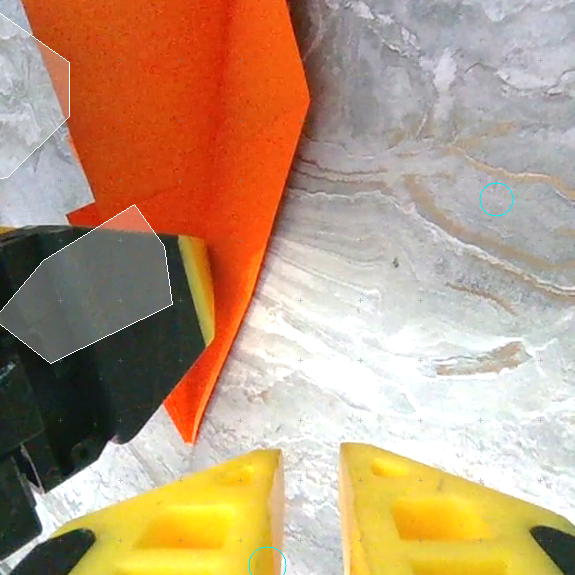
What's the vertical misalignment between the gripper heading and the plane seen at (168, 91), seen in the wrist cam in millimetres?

up 51 mm

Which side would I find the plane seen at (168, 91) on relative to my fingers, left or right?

left

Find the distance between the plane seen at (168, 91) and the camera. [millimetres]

166 mm

